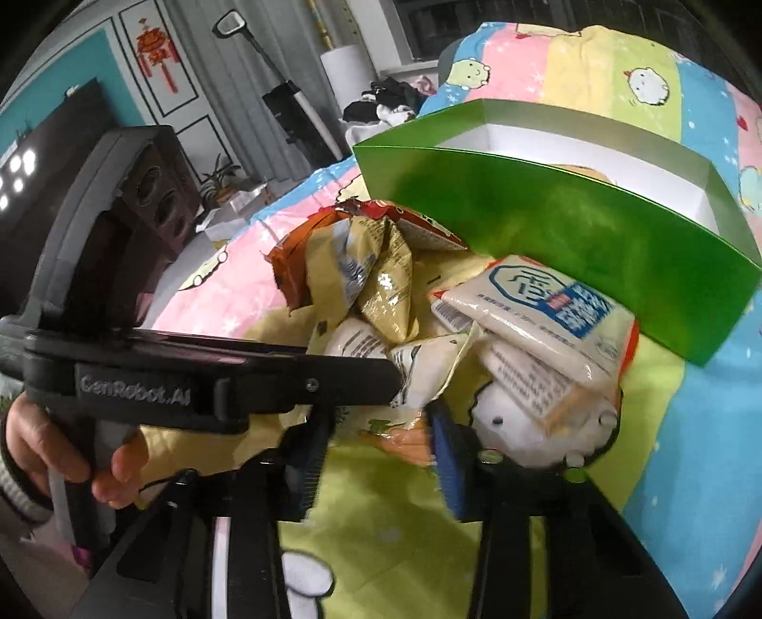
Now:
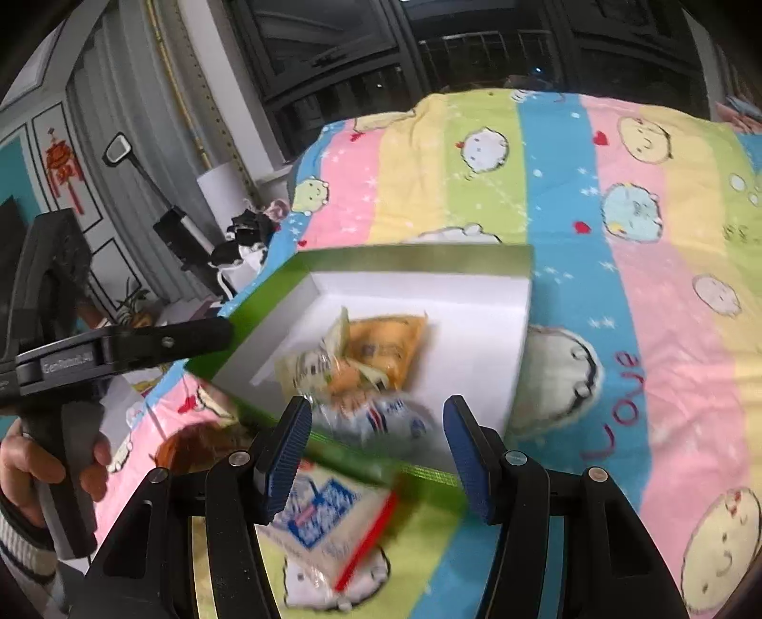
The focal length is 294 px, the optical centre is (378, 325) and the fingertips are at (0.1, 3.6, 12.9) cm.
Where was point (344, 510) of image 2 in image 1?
[602, 312]
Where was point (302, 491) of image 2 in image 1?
[546, 280]
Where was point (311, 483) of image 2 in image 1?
[553, 277]
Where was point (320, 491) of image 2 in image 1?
[569, 286]
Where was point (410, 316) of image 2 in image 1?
[594, 169]
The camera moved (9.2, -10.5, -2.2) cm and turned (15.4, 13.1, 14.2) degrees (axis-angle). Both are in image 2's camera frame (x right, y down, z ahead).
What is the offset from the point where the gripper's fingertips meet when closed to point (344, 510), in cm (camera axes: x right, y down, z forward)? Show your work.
In image 1: (602, 312)
Lens distortion: too large to triangulate
Depth ≈ 14.6 cm
Right of the camera ≈ -2.0 cm
Down from the camera ≈ 10.7 cm
Offset = (right, down, depth) − fingertips = (-2.0, 10.7, 14.6) − (0.1, 3.6, 12.9) = (-2.1, 7.1, 1.7) cm
Between the fingers? no
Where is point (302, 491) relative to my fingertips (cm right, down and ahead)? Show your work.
In image 1: (546, 280)
Lens distortion: too large to triangulate
Depth ≈ 16.2 cm
Right of the camera ≈ -4.8 cm
Down from the camera ≈ 10.5 cm
Offset = (right, down, depth) − fingertips = (-4.8, 10.5, 16.2) − (0.1, 3.6, 12.9) = (-4.9, 6.9, 3.3) cm
Between the fingers? no
